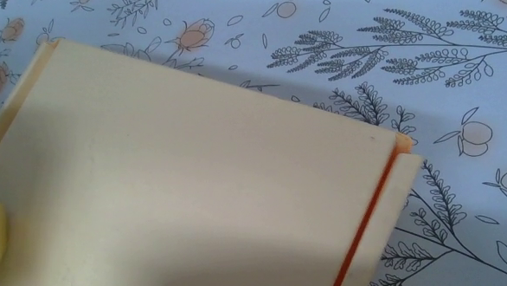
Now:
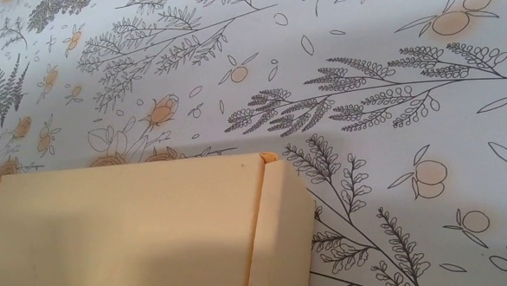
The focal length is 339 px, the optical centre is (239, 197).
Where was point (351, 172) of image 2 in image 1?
[399, 123]
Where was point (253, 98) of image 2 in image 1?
[300, 37]
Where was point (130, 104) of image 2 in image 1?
[154, 22]
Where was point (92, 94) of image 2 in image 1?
[105, 5]
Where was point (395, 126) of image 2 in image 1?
[447, 85]
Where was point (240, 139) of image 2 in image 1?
[283, 76]
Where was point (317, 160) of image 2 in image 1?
[366, 108]
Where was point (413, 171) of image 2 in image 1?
[459, 129]
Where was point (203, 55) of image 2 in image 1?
out of view
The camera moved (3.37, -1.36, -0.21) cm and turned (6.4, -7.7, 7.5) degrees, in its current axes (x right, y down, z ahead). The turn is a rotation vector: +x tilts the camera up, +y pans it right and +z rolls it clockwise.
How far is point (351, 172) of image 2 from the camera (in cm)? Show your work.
Same point in image 1: (399, 123)
Lens distortion: small
Without the rotation = (399, 123) rotated by (-6.4, 7.7, -7.5) degrees = (445, 134)
Shift in x = 445 − 351 = 94 px
Pixels from centre = 445 − 239 = 206 px
Depth = (focal length × move right − pixels from centre × move ahead) / shift = (339 × 3.37 − 206 × (-0.21)) / 94 = (1142.43 − (-43.26)) / 94 = 1185.69 / 94 = 12.6 cm
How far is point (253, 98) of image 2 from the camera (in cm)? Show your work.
Same point in image 1: (300, 37)
Lens distortion: small
Without the rotation = (300, 37) rotated by (-6.4, 7.7, -7.5) degrees = (325, 68)
Shift in x = 325 − 253 = 72 px
Pixels from centre = 325 − 239 = 86 px
Depth = (focal length × move right − pixels from centre × move ahead) / shift = (339 × 3.37 − 86 × (-0.21)) / 72 = (1142.43 − (-18.06)) / 72 = 1160.49 / 72 = 16.1 cm
